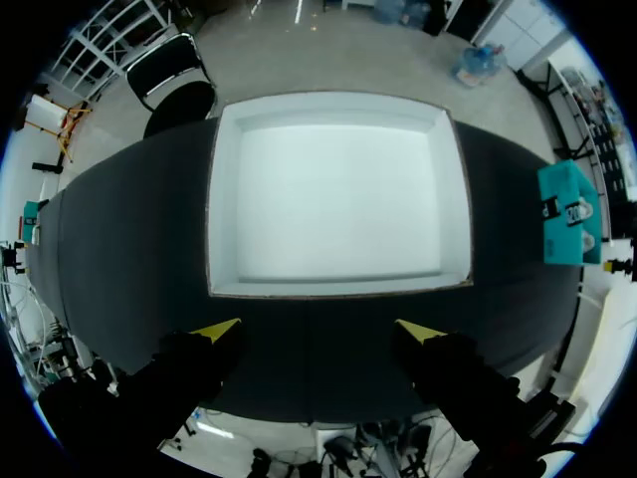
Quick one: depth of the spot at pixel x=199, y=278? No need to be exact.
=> roughly 351 mm
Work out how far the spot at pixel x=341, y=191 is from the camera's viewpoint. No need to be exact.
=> roughly 350 mm
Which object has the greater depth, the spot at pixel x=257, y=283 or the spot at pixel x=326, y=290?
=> the spot at pixel x=257, y=283
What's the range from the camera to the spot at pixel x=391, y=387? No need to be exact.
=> roughly 349 mm
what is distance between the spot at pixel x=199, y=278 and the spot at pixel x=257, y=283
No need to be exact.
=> roughly 123 mm
